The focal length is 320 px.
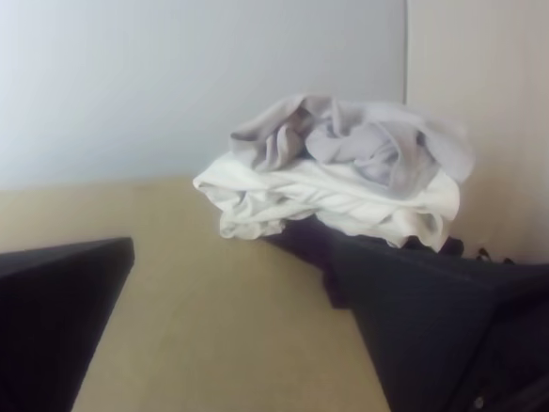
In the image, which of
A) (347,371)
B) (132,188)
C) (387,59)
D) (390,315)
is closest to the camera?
(390,315)

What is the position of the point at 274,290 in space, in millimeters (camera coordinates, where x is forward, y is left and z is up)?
(300, -1, -80)

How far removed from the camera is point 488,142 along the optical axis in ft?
2.95

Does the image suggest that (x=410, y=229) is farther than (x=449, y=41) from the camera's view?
No

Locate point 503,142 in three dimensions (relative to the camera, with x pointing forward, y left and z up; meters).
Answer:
(0.928, -0.829, 0.191)

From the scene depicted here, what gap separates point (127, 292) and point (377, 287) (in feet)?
0.87

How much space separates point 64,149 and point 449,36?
99.4cm

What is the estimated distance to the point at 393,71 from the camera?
0.70 metres

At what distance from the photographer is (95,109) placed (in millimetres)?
542

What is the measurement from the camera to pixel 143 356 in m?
0.22

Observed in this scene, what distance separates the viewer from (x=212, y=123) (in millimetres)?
626

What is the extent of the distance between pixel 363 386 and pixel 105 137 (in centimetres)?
60.7

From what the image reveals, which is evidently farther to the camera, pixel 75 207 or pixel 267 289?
pixel 75 207

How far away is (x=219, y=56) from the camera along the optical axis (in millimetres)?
574

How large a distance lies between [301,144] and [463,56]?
76.8 centimetres

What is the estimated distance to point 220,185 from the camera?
13.58 inches

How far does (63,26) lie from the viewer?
452 mm

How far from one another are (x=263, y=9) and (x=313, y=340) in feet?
1.93

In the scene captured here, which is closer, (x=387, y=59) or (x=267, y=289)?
(x=267, y=289)

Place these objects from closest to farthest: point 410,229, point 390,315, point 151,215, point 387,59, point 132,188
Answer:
point 390,315 → point 410,229 → point 151,215 → point 132,188 → point 387,59

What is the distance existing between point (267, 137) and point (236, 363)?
19.7 centimetres

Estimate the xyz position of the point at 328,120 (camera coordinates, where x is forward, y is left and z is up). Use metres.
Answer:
(0.288, -0.051, 0.077)

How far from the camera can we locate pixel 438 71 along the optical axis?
732mm
